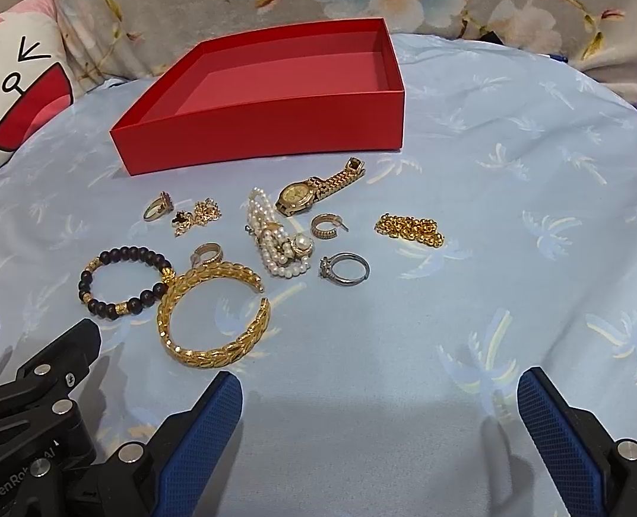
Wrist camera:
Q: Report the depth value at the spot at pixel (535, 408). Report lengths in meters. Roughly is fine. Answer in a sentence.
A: From where the picture was taken, the spot at pixel (535, 408) is about 0.09 m away.
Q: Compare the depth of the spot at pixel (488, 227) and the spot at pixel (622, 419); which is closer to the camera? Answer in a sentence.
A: In the comparison between the spot at pixel (488, 227) and the spot at pixel (622, 419), the closer to the camera is the spot at pixel (622, 419).
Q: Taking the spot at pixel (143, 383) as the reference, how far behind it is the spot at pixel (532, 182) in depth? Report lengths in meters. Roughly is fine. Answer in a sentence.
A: The difference in camera distance, the spot at pixel (532, 182) minus the spot at pixel (143, 383), is 0.08 m.
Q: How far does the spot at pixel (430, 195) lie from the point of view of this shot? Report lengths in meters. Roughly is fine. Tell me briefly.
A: The spot at pixel (430, 195) sits 0.23 m from the camera.
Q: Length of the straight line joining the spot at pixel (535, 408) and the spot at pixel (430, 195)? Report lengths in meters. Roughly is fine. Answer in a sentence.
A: The spot at pixel (535, 408) and the spot at pixel (430, 195) sit about 0.16 m from each other.
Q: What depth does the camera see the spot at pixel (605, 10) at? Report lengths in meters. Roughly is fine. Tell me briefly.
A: The depth of the spot at pixel (605, 10) is 0.34 m.
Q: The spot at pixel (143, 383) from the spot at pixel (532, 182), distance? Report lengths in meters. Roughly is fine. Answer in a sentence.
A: Taking depth into account, the spot at pixel (143, 383) and the spot at pixel (532, 182) are 0.27 m apart.
